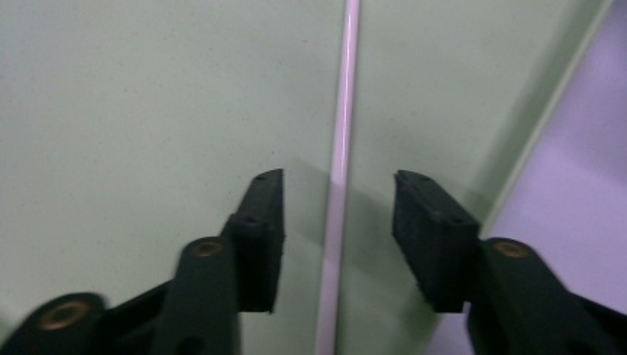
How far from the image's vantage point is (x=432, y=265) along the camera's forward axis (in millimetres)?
72

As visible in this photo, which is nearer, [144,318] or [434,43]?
[144,318]

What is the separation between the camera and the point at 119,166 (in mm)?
127

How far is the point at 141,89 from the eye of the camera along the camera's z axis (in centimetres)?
12.8

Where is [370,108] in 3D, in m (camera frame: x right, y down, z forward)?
(0.021, -0.025, 0.117)

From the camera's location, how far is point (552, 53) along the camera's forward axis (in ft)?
0.36

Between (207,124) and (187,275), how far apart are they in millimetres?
76

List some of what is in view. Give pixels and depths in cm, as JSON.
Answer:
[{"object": "chopstick", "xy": [340, 148], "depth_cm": 11.7}]

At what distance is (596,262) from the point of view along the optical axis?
10.6 centimetres

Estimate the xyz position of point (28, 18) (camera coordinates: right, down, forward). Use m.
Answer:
(-0.121, -0.067, 0.136)

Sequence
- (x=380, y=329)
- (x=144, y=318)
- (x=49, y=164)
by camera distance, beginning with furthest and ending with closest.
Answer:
(x=49, y=164) > (x=380, y=329) > (x=144, y=318)

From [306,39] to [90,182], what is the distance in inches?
4.03

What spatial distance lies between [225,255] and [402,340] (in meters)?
0.07

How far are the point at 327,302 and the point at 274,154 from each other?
2.22 inches

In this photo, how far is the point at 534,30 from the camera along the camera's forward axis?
113 mm

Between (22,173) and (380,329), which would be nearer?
(380,329)

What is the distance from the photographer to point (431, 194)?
0.260 feet

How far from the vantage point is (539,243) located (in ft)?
0.36
